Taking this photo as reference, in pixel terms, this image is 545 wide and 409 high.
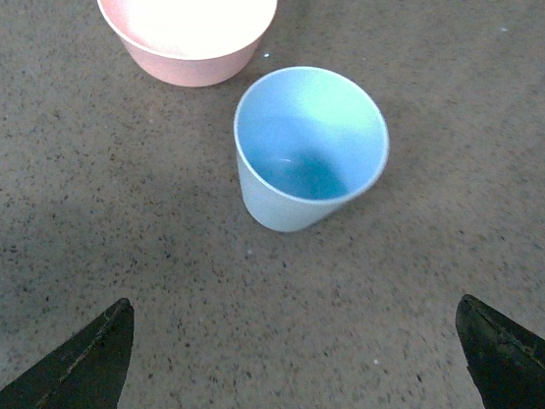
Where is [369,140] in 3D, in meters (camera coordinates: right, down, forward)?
(0.051, -0.034, 0.209)

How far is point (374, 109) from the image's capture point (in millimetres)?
204

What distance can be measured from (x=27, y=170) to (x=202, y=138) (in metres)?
0.115

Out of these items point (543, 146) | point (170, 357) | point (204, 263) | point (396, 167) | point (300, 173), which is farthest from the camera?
point (543, 146)

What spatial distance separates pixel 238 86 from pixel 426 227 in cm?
17.2

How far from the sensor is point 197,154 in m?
0.269

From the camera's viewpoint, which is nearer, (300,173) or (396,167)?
(300,173)

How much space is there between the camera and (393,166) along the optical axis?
0.292 meters

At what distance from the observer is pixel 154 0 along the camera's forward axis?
1.014ft

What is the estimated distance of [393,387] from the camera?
0.231 m

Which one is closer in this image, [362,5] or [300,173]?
[300,173]

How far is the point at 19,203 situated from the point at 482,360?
256mm

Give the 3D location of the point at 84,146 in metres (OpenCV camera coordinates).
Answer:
(-0.125, -0.038, 0.259)

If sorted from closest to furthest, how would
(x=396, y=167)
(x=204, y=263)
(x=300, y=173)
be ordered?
(x=204, y=263), (x=300, y=173), (x=396, y=167)

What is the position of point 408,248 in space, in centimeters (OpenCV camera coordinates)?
(9.2, 3.0, 26.8)

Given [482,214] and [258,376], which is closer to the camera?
[258,376]

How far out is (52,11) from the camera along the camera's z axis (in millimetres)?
297

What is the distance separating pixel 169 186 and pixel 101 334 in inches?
7.27

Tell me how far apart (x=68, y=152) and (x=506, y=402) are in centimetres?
26.4

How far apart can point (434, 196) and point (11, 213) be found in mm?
284

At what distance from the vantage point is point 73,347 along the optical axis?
0.248ft

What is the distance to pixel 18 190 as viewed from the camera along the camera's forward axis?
0.240m

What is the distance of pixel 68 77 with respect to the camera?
0.277 metres
